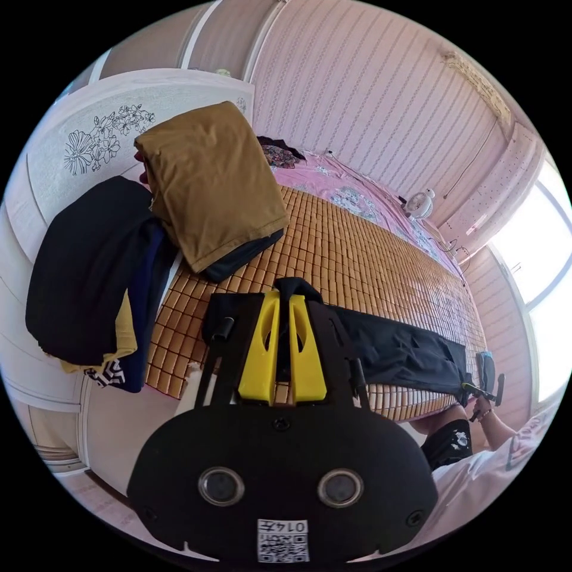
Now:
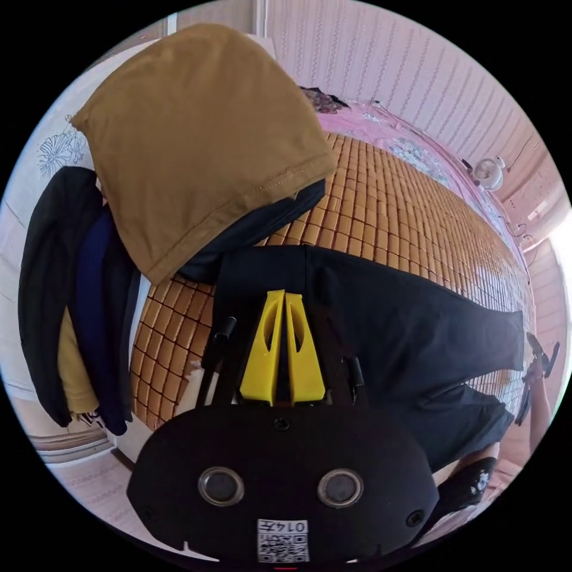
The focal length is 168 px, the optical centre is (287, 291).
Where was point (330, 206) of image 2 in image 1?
[286, 241]
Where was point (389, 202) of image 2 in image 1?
[323, 238]
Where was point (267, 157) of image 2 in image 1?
[261, 216]
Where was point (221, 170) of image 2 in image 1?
[241, 220]
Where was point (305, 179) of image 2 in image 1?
[275, 228]
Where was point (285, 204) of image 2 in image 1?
[265, 239]
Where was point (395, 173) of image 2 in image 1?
[331, 218]
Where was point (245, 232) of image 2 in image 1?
[243, 251]
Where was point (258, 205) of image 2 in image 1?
[254, 238]
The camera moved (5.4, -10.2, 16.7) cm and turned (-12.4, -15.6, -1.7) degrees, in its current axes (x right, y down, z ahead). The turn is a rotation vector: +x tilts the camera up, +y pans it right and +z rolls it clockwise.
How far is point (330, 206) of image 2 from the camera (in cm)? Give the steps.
Same point in image 1: (286, 241)
Lens distortion: too large to triangulate
Depth by eye ~ 28.8 cm
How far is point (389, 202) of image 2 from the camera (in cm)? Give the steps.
Same point in image 1: (323, 238)
Lens distortion: too large to triangulate
Depth by eye ~ 30.8 cm
